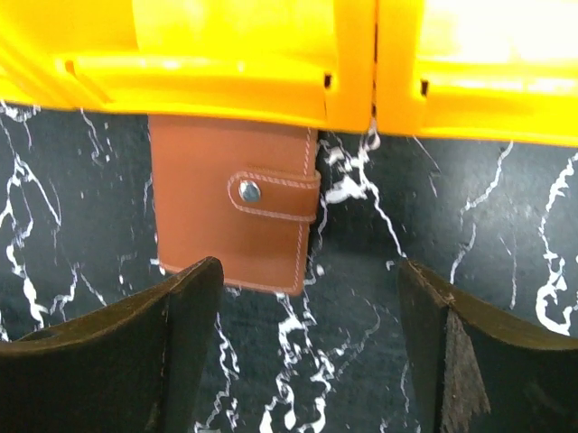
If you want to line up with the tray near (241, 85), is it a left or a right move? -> left
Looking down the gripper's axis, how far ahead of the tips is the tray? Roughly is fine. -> 4 centimetres
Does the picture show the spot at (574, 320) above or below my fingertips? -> below
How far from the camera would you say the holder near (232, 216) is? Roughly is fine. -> 18 centimetres
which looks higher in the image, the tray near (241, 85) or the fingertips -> the tray near (241, 85)
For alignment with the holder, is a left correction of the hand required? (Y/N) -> Y
